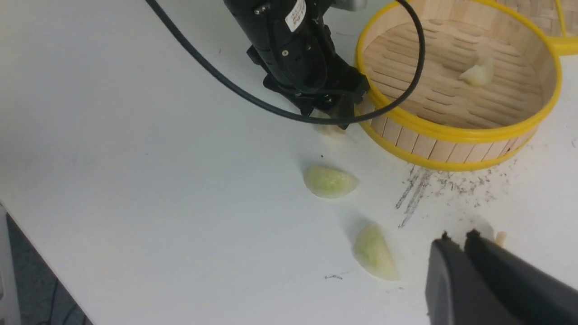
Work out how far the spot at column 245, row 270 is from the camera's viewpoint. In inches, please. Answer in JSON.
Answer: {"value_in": 15.9}
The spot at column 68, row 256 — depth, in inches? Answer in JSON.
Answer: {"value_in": 16.5}
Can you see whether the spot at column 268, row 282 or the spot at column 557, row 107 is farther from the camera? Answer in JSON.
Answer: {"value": "spot at column 557, row 107"}
